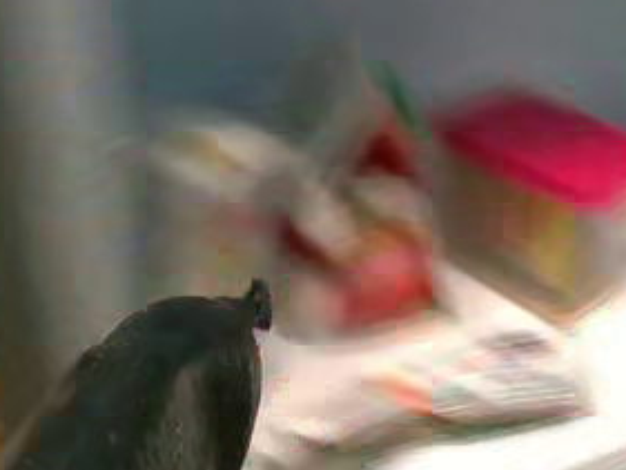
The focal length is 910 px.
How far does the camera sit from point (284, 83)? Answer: 36.8 centimeters.
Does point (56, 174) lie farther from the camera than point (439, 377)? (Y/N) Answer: N.
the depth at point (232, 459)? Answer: 9.5 centimeters.
